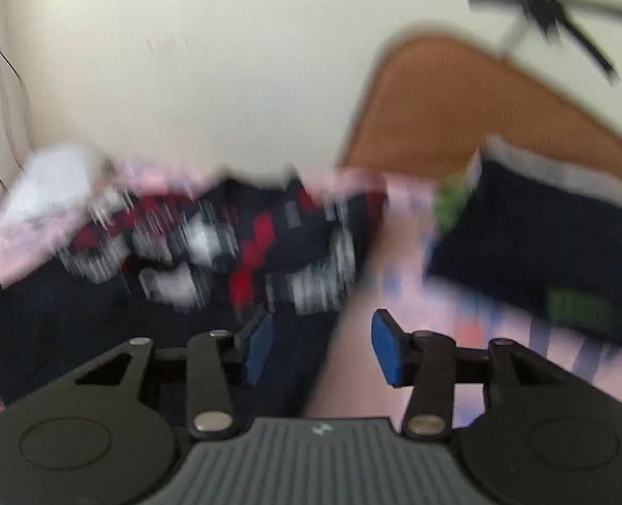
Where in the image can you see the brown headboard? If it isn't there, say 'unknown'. <464, 106>
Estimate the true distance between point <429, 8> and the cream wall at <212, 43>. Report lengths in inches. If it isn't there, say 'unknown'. approx. 10.9 inches
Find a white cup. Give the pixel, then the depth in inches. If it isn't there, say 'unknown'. unknown
